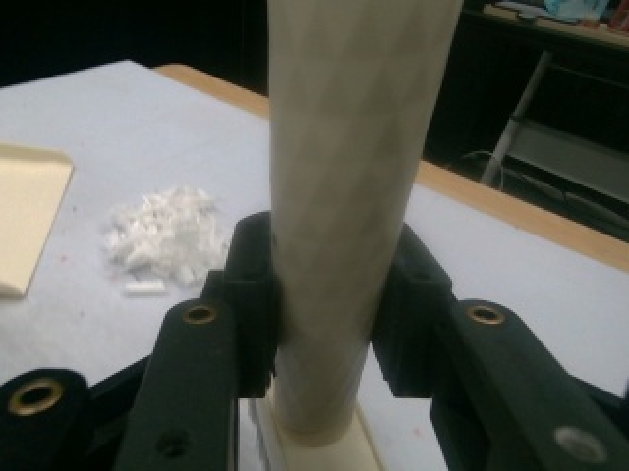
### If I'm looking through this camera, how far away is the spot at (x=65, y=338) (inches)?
9.9

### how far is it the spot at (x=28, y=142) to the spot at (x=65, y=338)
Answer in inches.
10.7

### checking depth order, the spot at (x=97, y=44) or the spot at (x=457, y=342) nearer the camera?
spot at (x=457, y=342)

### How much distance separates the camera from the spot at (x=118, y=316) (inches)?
10.7

